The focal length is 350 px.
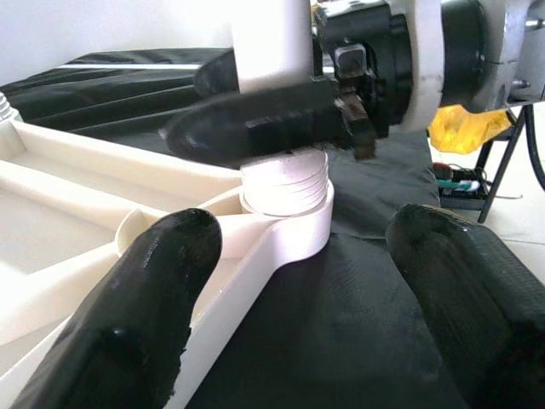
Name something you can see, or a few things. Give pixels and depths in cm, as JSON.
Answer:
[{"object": "corner socket", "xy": [294, 231], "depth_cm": 18.8}]

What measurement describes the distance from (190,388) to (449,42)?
6.50 inches

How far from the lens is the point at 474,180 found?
0.909m

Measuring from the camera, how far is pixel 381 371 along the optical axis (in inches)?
5.75

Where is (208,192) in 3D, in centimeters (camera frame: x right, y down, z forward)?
(-4.3, -0.8, 22.1)

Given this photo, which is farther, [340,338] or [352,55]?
[340,338]

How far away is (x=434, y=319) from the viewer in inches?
3.01

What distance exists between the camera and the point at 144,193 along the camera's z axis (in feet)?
0.766

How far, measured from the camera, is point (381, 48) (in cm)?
12.8

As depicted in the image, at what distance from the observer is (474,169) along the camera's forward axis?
2.990 feet

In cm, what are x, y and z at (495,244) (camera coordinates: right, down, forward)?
(4.4, 0.8, 6.9)

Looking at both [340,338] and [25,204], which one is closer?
[340,338]

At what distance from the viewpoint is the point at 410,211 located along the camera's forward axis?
93mm

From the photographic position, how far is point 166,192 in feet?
0.760

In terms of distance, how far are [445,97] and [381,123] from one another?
0.026 m

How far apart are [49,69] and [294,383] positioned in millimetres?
629

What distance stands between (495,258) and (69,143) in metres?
0.280

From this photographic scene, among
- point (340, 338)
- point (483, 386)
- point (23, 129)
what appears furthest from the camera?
point (23, 129)
